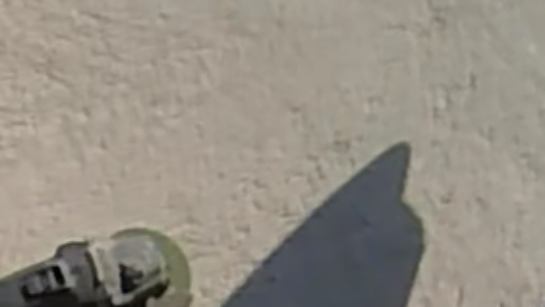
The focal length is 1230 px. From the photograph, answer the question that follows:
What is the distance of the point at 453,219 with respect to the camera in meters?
1.231

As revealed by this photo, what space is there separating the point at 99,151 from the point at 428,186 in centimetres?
33.3

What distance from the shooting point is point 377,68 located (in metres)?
1.290

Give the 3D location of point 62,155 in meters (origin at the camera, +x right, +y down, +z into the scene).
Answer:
(-0.212, 0.002, 1.231)

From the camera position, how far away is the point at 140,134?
124.3 centimetres

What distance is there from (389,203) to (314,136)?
0.102 metres

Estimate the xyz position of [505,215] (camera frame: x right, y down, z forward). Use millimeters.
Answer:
(231, 61, 1235)

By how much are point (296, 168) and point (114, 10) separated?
258 millimetres

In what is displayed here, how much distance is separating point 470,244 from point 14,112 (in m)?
0.473

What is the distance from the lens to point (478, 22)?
1.326 metres

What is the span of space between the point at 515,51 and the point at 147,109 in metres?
0.392

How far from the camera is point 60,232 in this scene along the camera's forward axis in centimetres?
122.1

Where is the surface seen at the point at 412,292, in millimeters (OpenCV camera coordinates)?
(135, 135, 1198)

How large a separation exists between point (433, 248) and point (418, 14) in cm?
26.2

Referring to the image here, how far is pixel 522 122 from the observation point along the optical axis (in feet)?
4.179

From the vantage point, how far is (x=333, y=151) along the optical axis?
49.09 inches

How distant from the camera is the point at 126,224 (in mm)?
1221

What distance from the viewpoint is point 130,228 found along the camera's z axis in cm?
118.2
